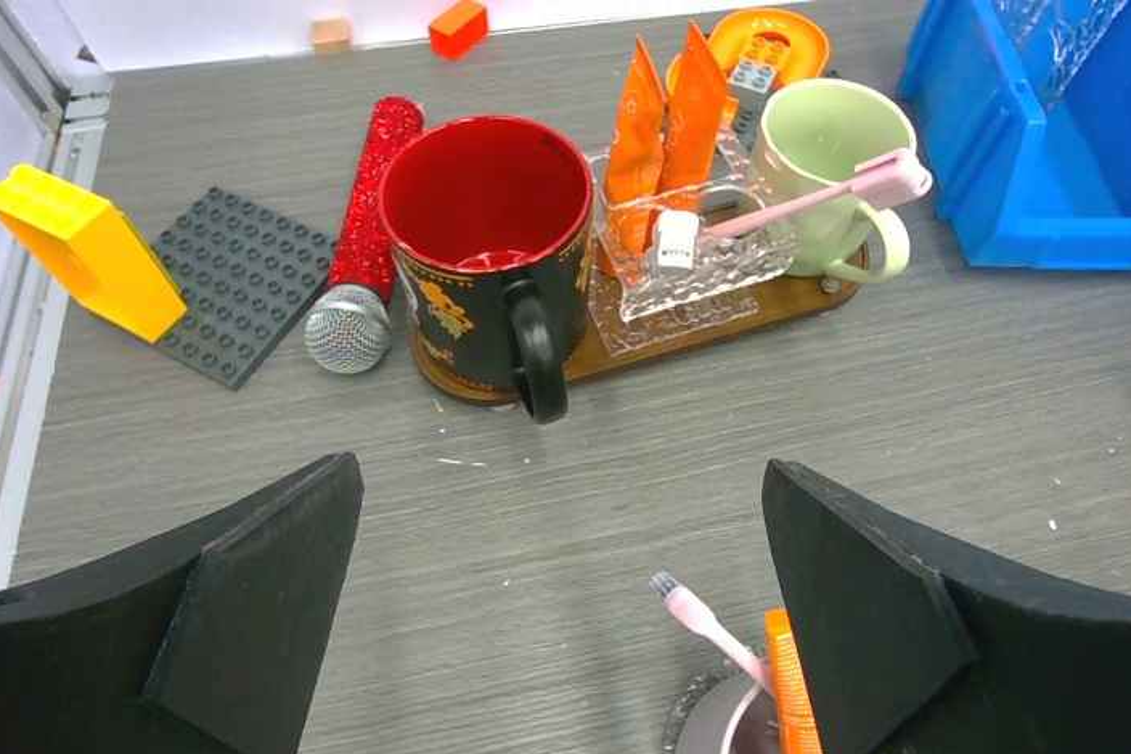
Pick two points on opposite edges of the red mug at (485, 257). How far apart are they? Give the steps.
Actual size ≈ 14.6 cm
Edge pixels: (485, 116), (485, 389)
Apparent size = 389 - 116 = 273 px
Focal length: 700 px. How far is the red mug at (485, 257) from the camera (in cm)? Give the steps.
Distance = focal length · actual size / apparent size = 700 · 14.6 / 273 = 37.4 cm
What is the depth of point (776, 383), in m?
0.441
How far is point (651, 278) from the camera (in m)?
0.351
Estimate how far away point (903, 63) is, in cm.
60.0
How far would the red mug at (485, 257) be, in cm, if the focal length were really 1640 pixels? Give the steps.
Distance = focal length · actual size / apparent size = 1640 · 14.6 / 273 = 87.7 cm
